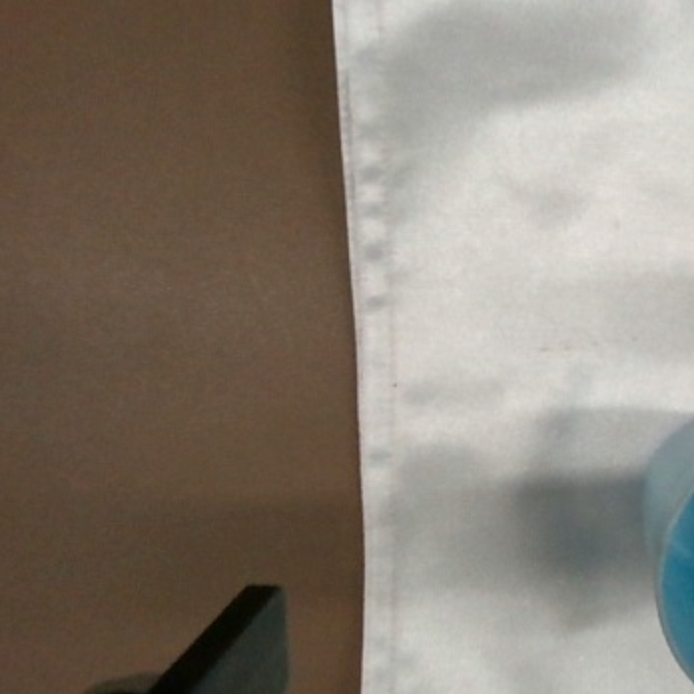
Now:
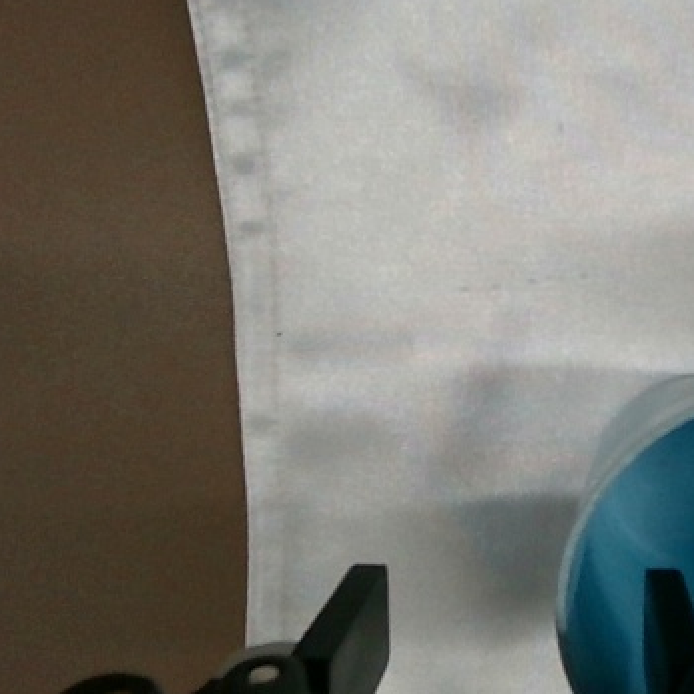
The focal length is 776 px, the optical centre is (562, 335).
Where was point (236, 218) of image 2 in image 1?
[364, 294]
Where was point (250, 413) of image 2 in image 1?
[369, 448]
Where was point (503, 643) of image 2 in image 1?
[571, 630]
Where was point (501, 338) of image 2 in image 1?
[570, 387]
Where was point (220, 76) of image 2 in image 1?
[360, 187]
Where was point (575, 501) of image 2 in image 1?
[627, 515]
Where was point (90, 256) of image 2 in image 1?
[240, 323]
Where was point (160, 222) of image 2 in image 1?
[298, 296]
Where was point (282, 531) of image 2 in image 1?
[392, 543]
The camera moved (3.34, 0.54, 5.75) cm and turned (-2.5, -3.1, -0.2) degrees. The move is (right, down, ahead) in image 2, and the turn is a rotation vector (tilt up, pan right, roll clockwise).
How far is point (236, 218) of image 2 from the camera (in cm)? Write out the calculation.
Same point in image 1: (364, 294)
Lens distortion: small
Corrected for the turn = (364, 294) rotated by (2.5, 3.1, 0.2) degrees = (408, 260)
Parallax in x = 408 - 236 = 172 px
Pixels from centre = 408 - 562 = -154 px
Depth = (focal length * move right - pixels from centre * move ahead) / parallax = (776 * 3.34 - (-154) * 5.75) / 172 = (2591.84 - (-885.5)) / 172 = 3477.34 / 172 = 20.2 cm
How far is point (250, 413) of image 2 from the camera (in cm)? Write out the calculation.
Same point in image 1: (369, 448)
Lens distortion: small
Corrected for the turn = (369, 448) rotated by (2.5, 3.1, 0.2) degrees = (414, 412)
Parallax in x = 414 - 250 = 164 px
Pixels from centre = 414 - 562 = -148 px
Depth = (focal length * move right - pixels from centre * move ahead) / parallax = (776 * 3.34 - (-148) * 5.75) / 164 = (2591.84 - (-851)) / 164 = 3442.84 / 164 = 21.0 cm
